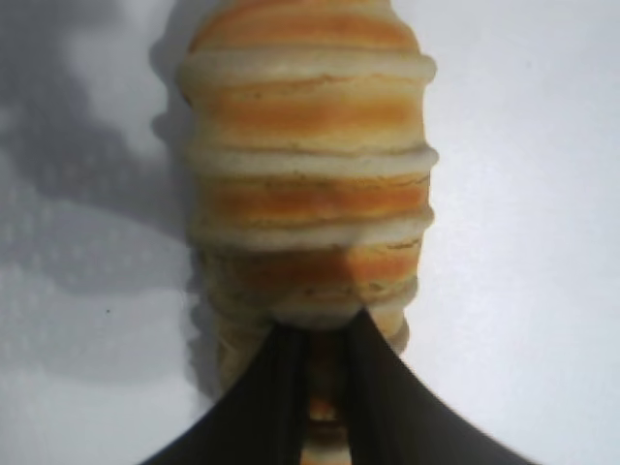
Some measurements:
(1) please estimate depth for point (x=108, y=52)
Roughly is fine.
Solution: approx. 0.14 metres
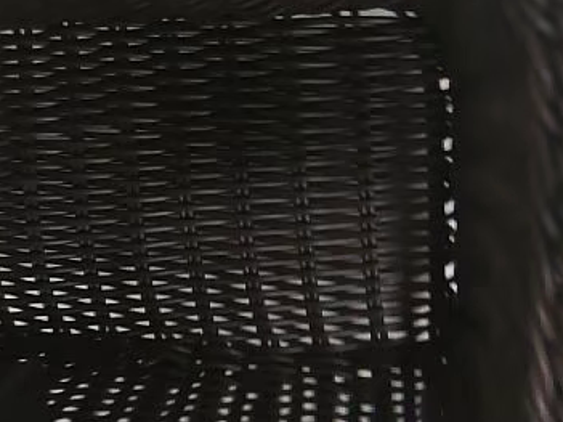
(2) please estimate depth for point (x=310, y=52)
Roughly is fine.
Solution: approx. 0.30 metres
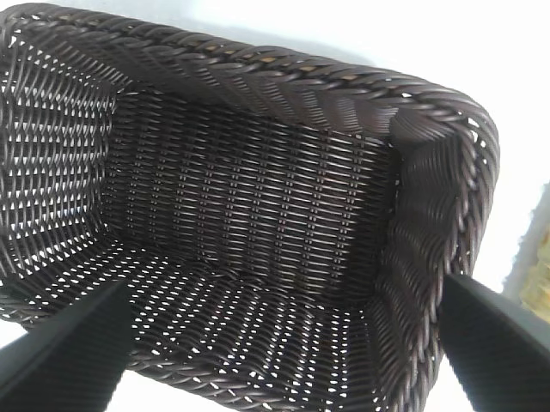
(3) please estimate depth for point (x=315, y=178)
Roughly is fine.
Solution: approx. 0.31 metres
